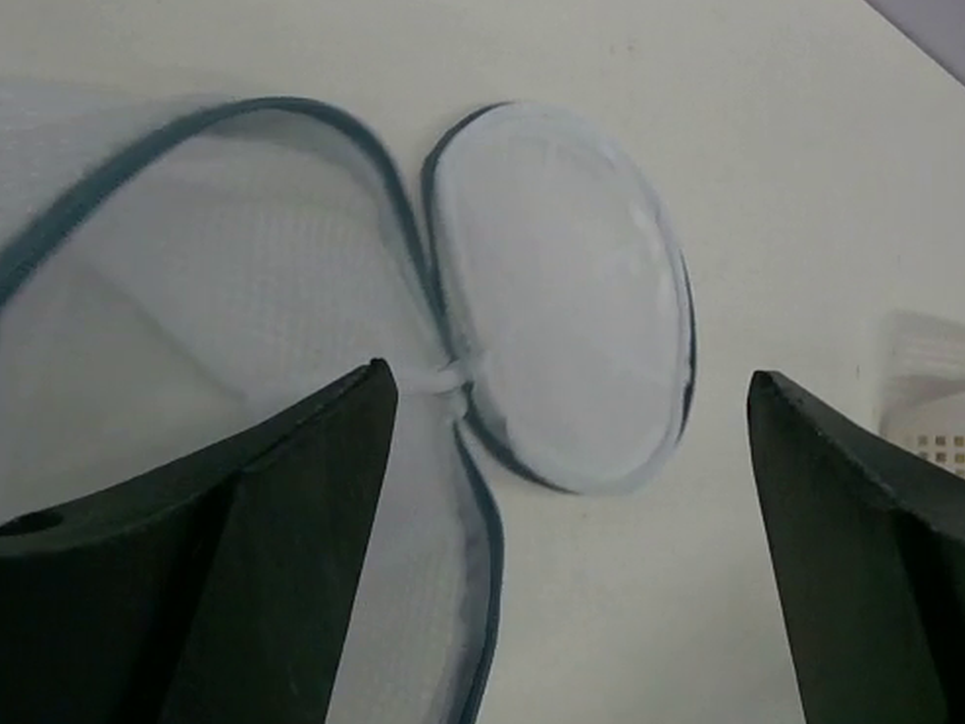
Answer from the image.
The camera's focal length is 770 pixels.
### Suppose the planner flips the frame vertically. Which side, right or left, holds the laundry bag seen at (212,258)?
A) left B) right
A

### If the goal is to get the laundry bag seen at (212,258) nearer the photo's vertical midline, should I tap its right or left side?
A) right B) left
B

